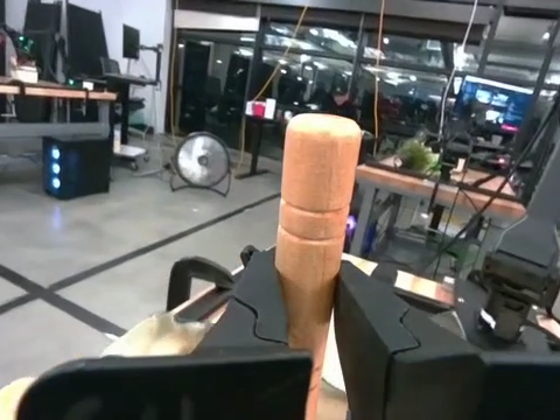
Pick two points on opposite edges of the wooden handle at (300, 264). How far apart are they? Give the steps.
Real size ≈ 1.6 cm
Edges: (275, 262), (339, 269)
Size in pixels = √((339 - 275)² + (269 - 262)²) = 64 px
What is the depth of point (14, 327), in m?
1.576
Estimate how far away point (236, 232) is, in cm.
297.6
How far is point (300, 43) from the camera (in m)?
4.569
